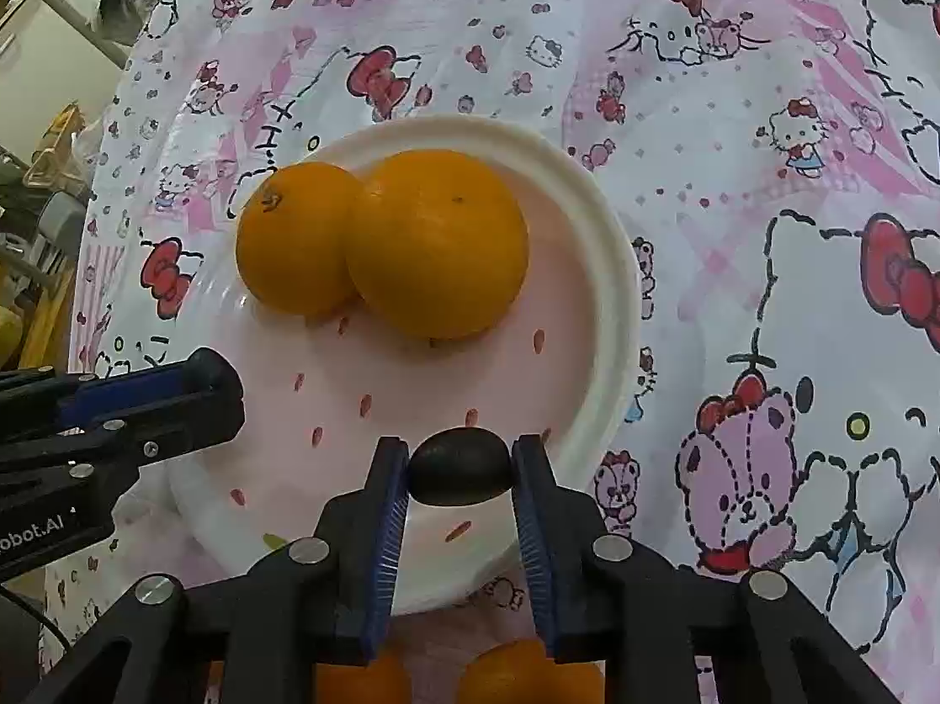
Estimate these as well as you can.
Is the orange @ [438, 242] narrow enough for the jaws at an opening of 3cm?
no
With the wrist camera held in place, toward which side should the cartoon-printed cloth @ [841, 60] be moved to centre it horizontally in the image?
left
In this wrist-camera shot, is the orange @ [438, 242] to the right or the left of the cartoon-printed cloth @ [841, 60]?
left
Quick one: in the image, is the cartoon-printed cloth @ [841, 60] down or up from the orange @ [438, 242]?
up
